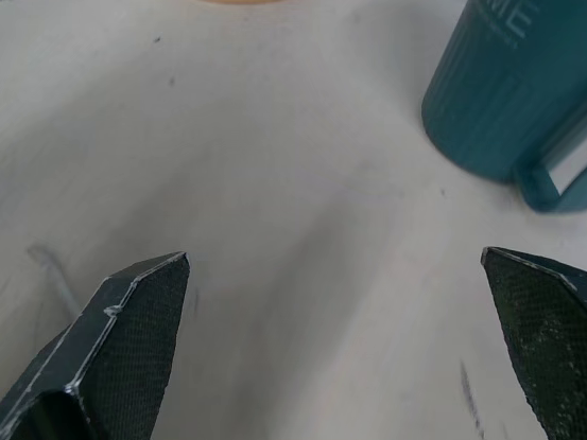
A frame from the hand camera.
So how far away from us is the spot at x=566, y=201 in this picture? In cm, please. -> 16.8
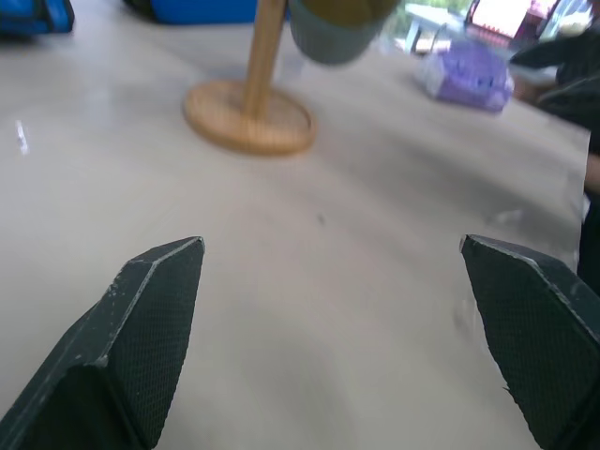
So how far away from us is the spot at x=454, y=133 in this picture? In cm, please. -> 45.0
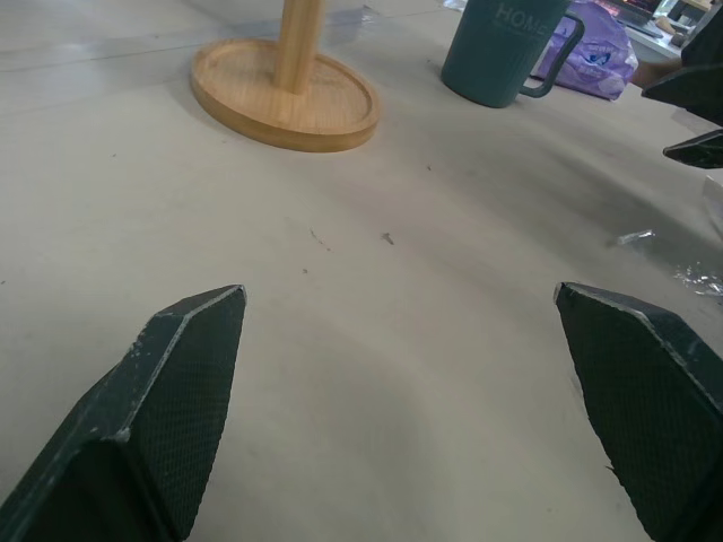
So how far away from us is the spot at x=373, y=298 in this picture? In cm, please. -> 18.1
